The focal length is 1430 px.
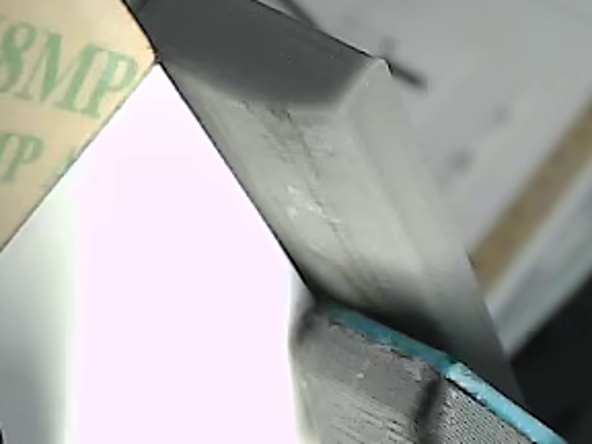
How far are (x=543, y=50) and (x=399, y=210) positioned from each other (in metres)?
1.648

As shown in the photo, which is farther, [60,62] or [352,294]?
[352,294]

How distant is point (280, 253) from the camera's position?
142 mm

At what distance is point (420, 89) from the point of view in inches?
66.62

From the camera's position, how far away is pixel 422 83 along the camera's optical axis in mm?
1696

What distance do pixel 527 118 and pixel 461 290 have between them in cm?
157.2

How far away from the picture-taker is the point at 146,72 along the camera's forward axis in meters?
0.110

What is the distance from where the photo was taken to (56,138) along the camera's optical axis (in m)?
0.105

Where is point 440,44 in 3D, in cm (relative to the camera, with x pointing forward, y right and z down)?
(172.4, 17.9, -22.0)

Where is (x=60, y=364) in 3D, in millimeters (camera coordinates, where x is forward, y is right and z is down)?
(121, -20, 12)

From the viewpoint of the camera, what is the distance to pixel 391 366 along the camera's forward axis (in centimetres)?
13.3

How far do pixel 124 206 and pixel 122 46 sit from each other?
0.056ft

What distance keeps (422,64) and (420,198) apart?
1.600 m

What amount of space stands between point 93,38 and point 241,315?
0.046m

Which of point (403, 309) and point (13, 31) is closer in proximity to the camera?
point (13, 31)

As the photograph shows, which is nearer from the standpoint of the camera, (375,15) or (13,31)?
(13,31)

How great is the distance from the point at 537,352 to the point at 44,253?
2021 millimetres

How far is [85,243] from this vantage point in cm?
11.5

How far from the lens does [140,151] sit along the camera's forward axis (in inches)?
4.55

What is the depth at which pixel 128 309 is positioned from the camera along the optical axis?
0.125 m

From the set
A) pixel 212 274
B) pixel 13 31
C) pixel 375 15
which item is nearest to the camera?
pixel 13 31

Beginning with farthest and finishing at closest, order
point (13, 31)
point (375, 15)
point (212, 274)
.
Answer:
point (375, 15) → point (212, 274) → point (13, 31)

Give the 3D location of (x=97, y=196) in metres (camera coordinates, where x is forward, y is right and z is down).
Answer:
(0.114, -0.016, -0.002)
